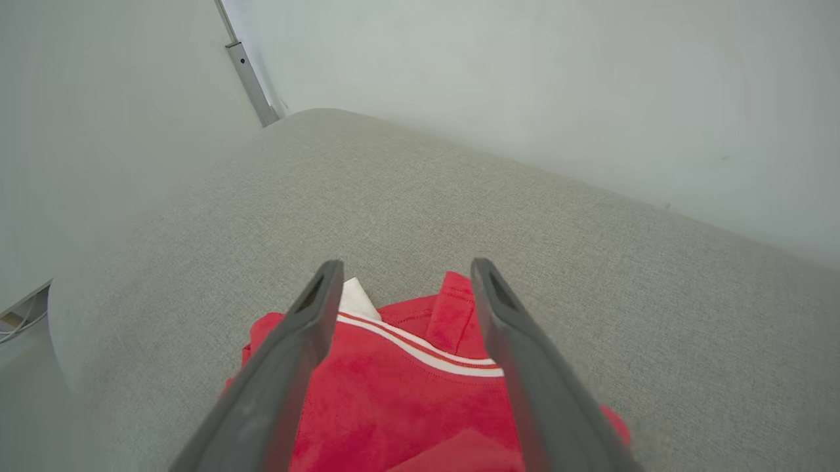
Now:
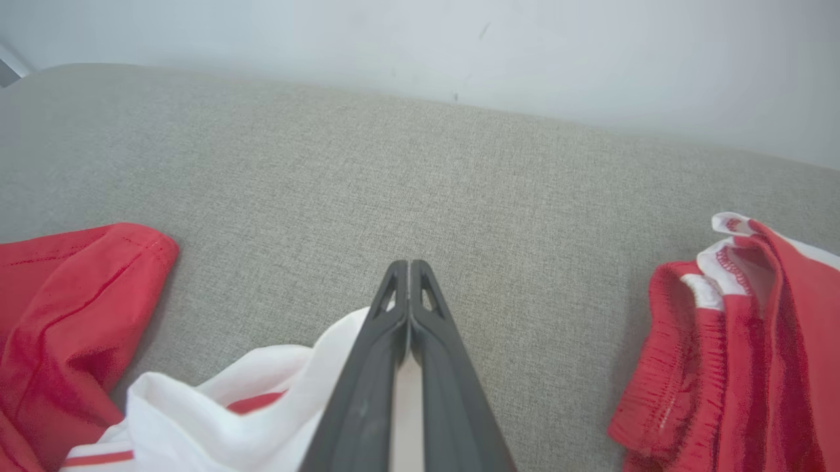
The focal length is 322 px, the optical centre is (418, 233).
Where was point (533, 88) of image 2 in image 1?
[762, 218]
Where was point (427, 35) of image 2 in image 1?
[663, 151]
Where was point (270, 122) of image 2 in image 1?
[542, 205]
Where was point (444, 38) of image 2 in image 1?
[681, 156]
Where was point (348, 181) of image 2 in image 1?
[632, 278]
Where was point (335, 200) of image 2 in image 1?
[625, 294]
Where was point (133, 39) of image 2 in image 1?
[375, 97]
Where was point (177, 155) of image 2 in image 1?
[468, 215]
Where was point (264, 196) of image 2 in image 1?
[556, 272]
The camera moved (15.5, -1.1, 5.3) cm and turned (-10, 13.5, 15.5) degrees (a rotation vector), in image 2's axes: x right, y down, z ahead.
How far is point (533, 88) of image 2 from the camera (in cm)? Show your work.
Match in image 1: (762, 218)
Lens distortion: too large to triangulate
Depth by eye ≈ 38.8 cm
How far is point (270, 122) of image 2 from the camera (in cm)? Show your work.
Match in image 1: (542, 205)
Lens distortion: small
Without the rotation = (542, 205) rotated by (10, -13.5, -15.5) degrees = (445, 129)
Parallax in x = 445 − 270 = 175 px
Pixels from centre = 445 − 418 = 27 px
Depth = (focal length × move right − pixels from centre × move ahead) / parallax = (322 × 15.5 − 27 × 5.3) / 175 = (4991 − 143.1) / 175 = 4847.9 / 175 = 27.7 cm
